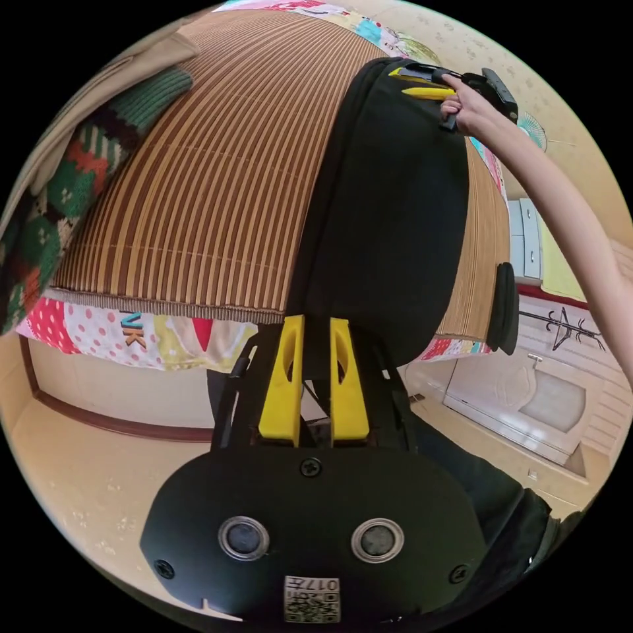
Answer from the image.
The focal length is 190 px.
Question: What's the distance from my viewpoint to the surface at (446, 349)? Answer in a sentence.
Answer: The surface at (446, 349) appears at a camera distance of 435 millimetres.

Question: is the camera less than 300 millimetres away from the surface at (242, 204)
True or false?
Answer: True.

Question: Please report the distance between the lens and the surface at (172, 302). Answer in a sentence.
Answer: From the look of it, the surface at (172, 302) is 129 millimetres from the camera.

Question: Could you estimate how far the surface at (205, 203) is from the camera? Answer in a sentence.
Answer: Relative to the camera, the surface at (205, 203) sits at a depth of 125 millimetres.

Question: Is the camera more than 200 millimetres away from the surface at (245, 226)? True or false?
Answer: False.

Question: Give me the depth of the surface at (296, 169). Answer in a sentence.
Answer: The depth of the surface at (296, 169) is 156 millimetres.

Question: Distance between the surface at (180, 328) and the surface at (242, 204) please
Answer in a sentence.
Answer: A straight line from the surface at (180, 328) to the surface at (242, 204) would be 127 millimetres long.

